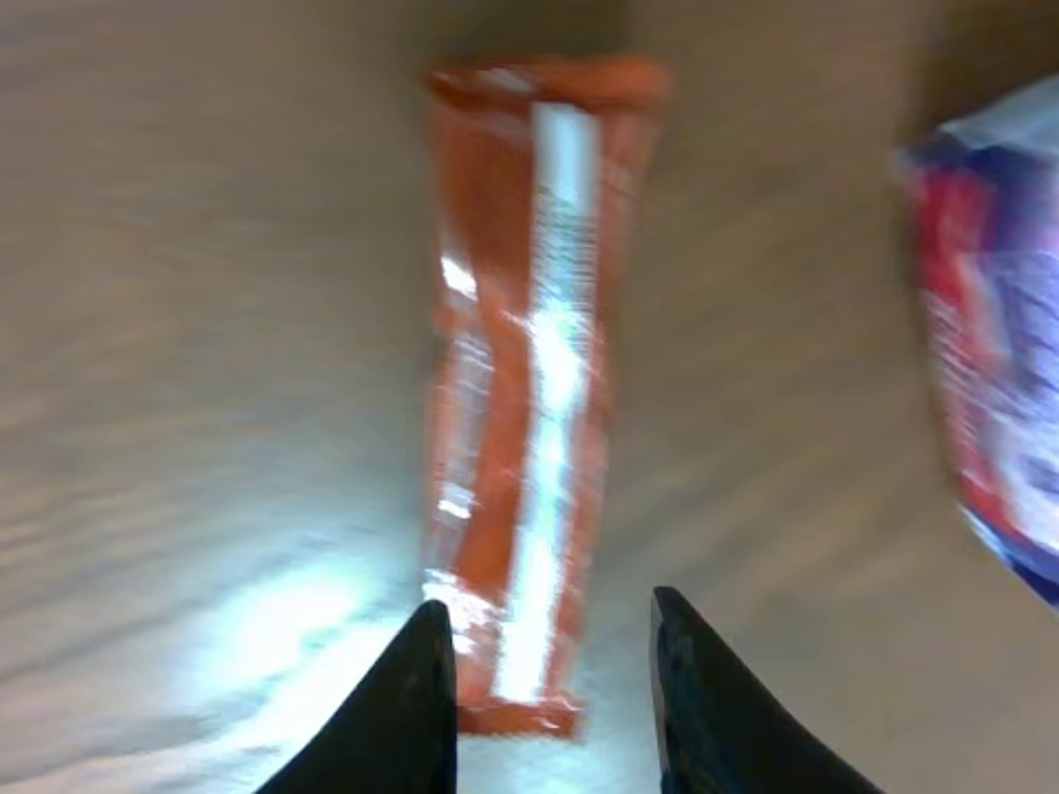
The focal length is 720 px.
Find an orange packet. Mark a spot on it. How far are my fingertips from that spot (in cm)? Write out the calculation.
Where the fingertips would meet: pixel (530, 656), depth ≈ 9.5 cm
Orange packet: pixel (541, 120), depth ≈ 15.5 cm
Ahead = object depth - fingertip depth = 15.5 - 9.5 = 6.0 cm
Right of the fingertips ≈ 0.2 cm
Down from the fingertips ≈ -9.4 cm
Total distance = sqrt(ahead^2 + right^2 + down^2) = sqrt(6.0^2 + 0.2^2 + (-9.4)^2) = 11.2 cm
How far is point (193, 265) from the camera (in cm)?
17.6
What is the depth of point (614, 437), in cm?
19.7
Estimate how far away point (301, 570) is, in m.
0.20
